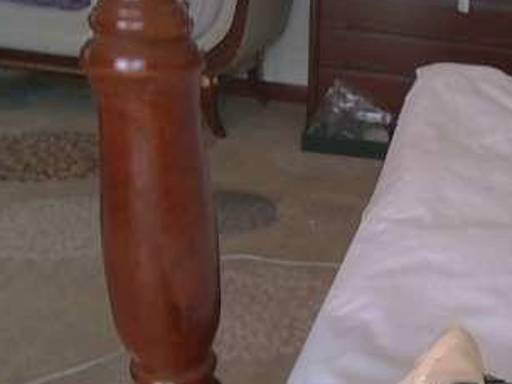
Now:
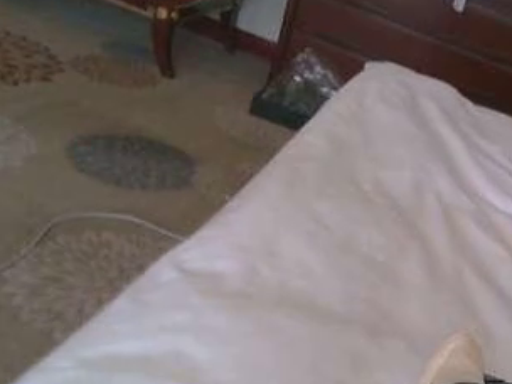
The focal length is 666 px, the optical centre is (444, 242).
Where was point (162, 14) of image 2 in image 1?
[205, 82]
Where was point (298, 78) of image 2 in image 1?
[336, 109]
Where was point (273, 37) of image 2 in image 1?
[300, 80]
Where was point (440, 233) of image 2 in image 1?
out of view
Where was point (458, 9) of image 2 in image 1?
[464, 10]
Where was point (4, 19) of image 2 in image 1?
[70, 123]
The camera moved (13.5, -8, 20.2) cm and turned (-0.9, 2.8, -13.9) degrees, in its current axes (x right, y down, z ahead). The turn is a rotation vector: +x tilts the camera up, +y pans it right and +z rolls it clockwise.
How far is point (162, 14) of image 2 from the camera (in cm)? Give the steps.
Same point in image 1: (205, 82)
Lens distortion: small
Corrected for the turn = (205, 82) rotated by (0.9, -2.8, 13.9) degrees = (215, 10)
Disparity in x = 215 - 162 = 53 px
Pixels from centre = 215 - 444 = -229 px
Depth = (focal length × move right - pixels from centre × move ahead) / disparity = (666 × 13.5 - (-229) × 20.2) / 53 = (8991 - (-4625.8)) / 53 = 13616.8 / 53 = 256.9 cm
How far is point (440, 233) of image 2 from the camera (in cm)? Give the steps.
Same point in image 1: out of view, so can't triangulate
Estimated depth ≈ 81.0 cm
